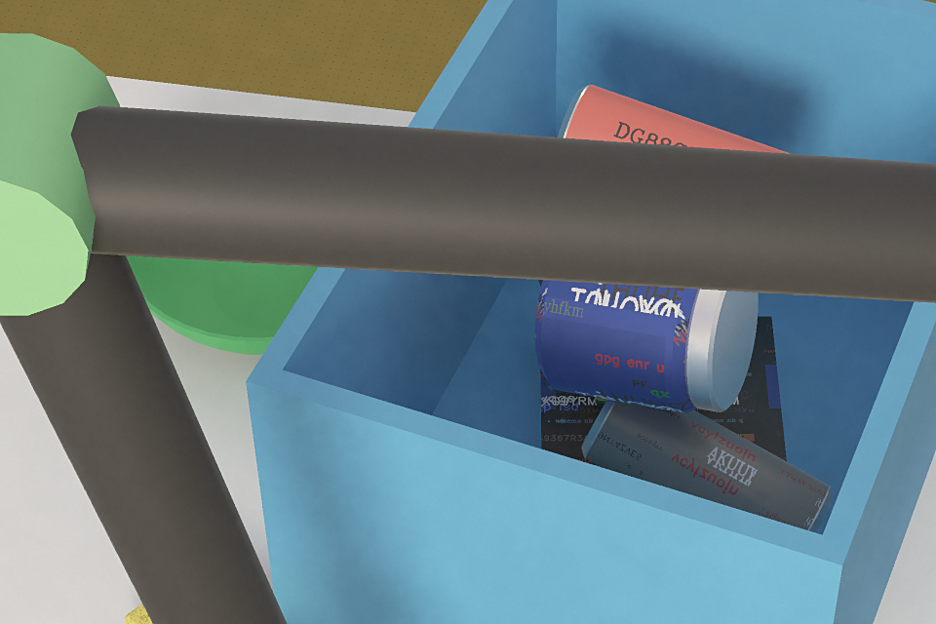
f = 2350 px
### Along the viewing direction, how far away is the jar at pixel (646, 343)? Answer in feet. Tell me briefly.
Estimated at 4.0 ft.

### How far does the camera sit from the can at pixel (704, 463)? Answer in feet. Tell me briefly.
Maybe 4.2 ft.

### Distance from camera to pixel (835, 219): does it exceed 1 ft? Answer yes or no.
Yes

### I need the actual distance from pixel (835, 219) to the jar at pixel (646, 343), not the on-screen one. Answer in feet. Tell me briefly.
Straight line: 1.4 ft.

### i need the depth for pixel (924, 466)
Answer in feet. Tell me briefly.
About 4.4 ft from the camera.

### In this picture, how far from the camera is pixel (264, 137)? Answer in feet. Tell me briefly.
The depth is 2.6 ft.

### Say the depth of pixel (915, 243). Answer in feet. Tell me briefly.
I'd say 2.7 ft.

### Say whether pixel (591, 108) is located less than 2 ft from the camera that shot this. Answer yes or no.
No

